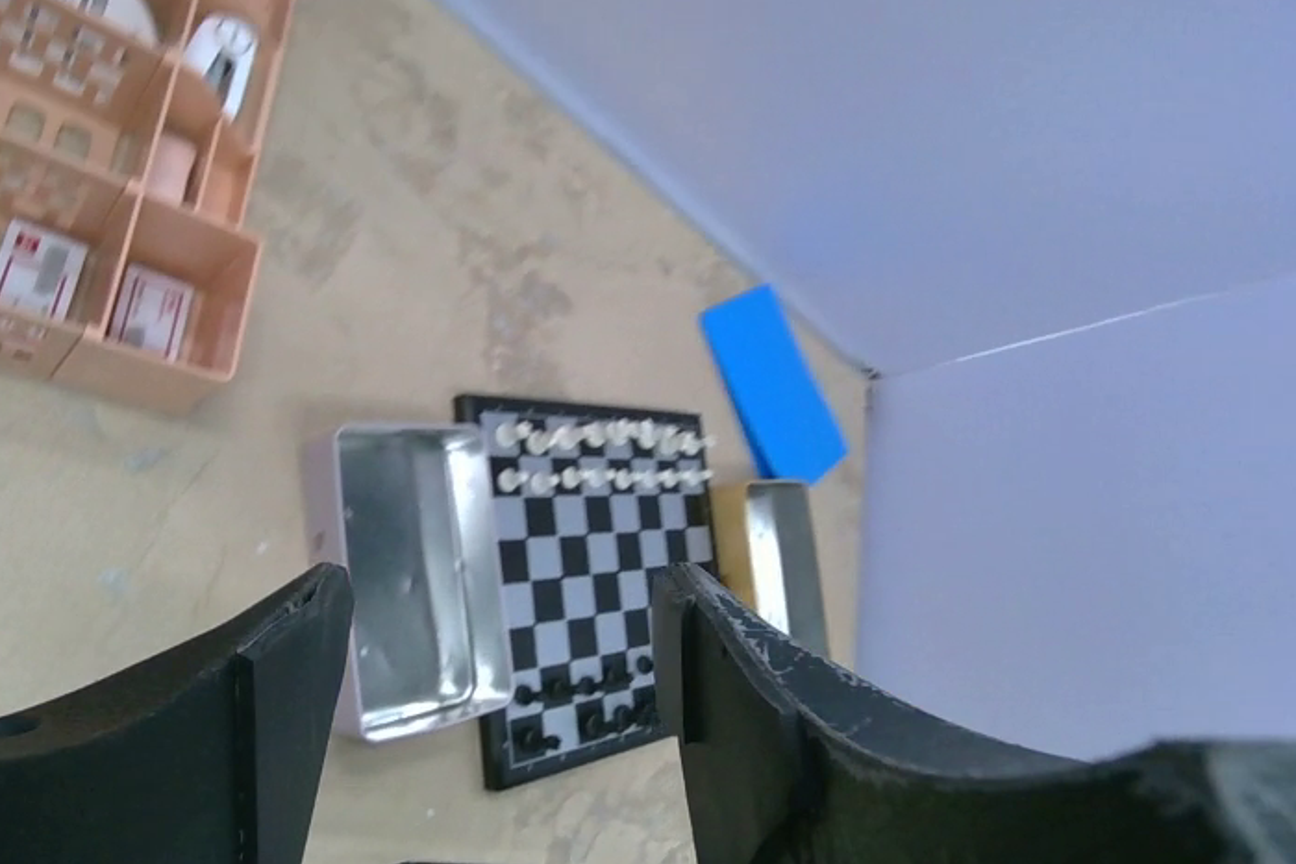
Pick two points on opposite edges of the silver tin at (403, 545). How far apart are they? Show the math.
Real span ≈ 20.6 cm
Edges: (390, 422), (424, 731)
Span in the image = √((424 - 390)² + (731 - 422)²) = 311 px
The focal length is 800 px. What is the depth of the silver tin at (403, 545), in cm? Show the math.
Distance = focal length × real span / span in the image = 800 × 20.6 / 311 = 53.0 cm
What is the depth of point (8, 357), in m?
0.40
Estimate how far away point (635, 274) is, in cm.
77.5
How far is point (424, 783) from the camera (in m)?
0.53
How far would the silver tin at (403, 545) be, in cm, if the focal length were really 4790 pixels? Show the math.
Distance = focal length × real span / span in the image = 4790 × 20.6 / 311 = 317.3 cm
